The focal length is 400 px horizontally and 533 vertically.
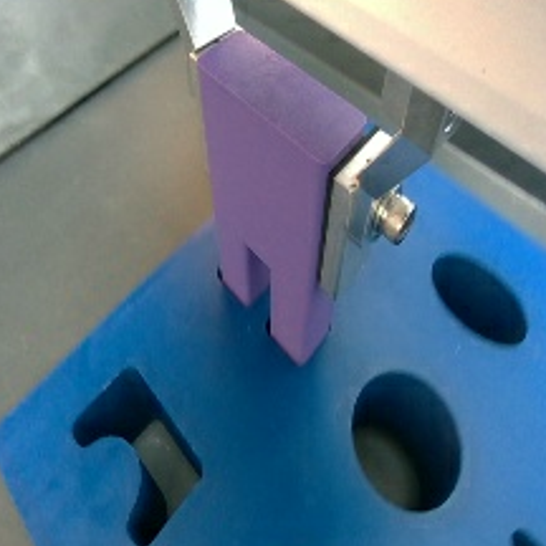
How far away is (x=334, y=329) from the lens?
0.178 meters

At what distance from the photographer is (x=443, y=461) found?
0.554ft

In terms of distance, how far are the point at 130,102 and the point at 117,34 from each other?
2.14 inches

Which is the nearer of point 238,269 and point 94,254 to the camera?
point 238,269

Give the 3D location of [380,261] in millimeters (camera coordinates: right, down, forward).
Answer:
(53, -4, 195)

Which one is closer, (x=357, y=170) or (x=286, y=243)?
(x=357, y=170)

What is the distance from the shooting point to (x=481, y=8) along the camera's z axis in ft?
0.213

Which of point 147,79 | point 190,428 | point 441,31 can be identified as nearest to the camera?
point 441,31

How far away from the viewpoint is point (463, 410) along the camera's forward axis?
0.162 meters

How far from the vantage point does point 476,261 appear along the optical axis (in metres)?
0.196

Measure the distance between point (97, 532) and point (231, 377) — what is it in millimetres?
66

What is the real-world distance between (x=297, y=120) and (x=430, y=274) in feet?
0.367

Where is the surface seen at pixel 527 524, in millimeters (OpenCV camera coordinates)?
(92, 69, 143)

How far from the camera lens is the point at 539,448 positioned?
0.155 meters

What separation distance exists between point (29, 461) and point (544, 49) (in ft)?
0.599

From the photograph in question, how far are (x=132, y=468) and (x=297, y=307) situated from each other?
7.9cm

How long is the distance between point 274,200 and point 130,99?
0.829 ft

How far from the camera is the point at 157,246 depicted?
10.30 inches

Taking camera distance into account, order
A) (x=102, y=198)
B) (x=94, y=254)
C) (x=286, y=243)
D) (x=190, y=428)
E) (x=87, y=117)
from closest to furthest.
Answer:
(x=286, y=243) → (x=190, y=428) → (x=94, y=254) → (x=102, y=198) → (x=87, y=117)

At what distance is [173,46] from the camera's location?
36.4 cm

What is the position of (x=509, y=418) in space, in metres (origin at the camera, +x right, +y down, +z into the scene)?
(0.096, 0.044, 0.161)

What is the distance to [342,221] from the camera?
112mm

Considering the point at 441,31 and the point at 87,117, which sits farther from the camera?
the point at 87,117
